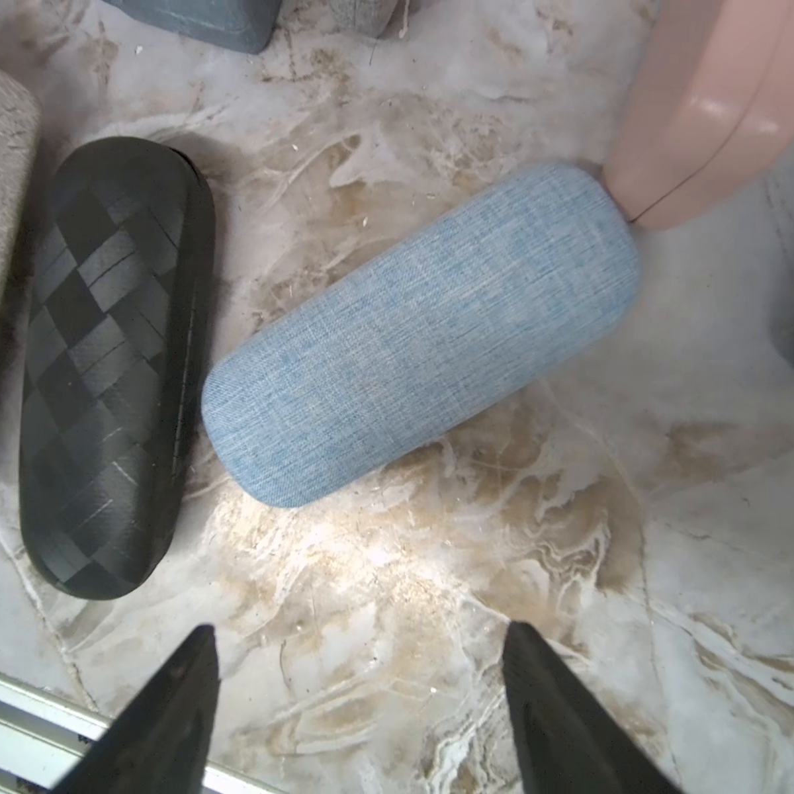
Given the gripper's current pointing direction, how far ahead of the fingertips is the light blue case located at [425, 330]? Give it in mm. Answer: 76 millimetres.
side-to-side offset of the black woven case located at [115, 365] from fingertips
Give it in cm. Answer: 8.7 centimetres to the left.
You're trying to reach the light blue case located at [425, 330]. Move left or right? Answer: Right.
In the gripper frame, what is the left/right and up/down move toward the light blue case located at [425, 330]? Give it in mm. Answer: 19 millimetres to the right / 41 millimetres up.
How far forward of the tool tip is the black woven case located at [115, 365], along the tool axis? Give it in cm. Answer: 7.8 centimetres.
